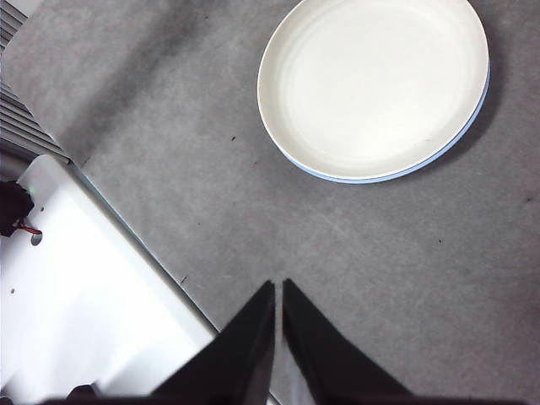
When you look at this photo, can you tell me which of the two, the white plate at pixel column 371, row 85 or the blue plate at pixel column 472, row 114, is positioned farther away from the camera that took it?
The white plate.
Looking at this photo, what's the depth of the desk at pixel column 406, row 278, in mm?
Approximately 309 mm.
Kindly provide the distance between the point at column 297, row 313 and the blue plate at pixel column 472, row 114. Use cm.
Approximately 26.9 cm.
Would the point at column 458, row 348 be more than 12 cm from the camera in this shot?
Yep.
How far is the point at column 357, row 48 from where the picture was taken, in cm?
Approximately 37.8 cm.
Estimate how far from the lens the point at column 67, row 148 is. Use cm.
Approximately 49.7 cm.
